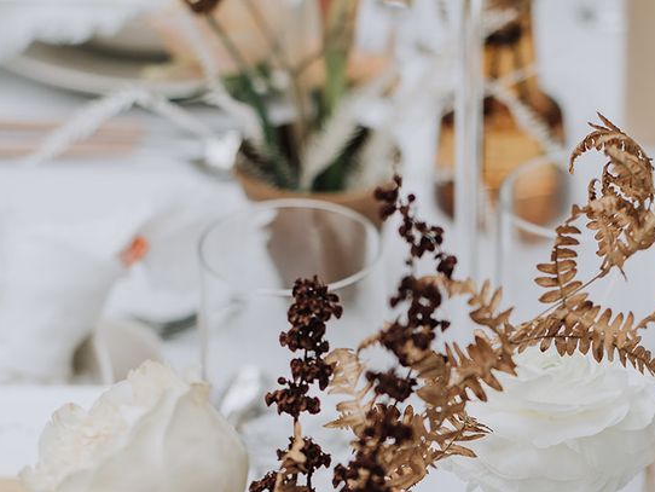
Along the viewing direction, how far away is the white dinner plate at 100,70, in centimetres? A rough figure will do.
140 cm
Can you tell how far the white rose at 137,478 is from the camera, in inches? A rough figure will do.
27 in
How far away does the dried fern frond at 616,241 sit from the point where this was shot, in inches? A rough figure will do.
29 in
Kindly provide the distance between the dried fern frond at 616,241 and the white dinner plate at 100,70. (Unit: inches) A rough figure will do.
29 in
